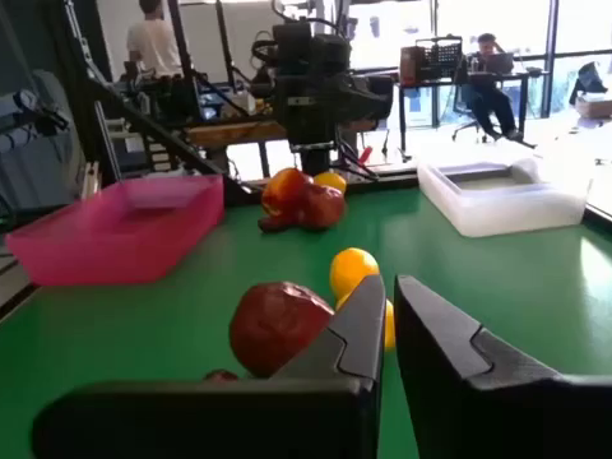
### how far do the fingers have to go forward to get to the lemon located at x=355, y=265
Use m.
Estimated 0.261 m.

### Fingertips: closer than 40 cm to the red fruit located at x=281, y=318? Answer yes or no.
Yes.

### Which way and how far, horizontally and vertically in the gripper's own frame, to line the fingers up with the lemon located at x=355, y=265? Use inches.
The gripper should go 0.6 in to the left and 4.5 in down.

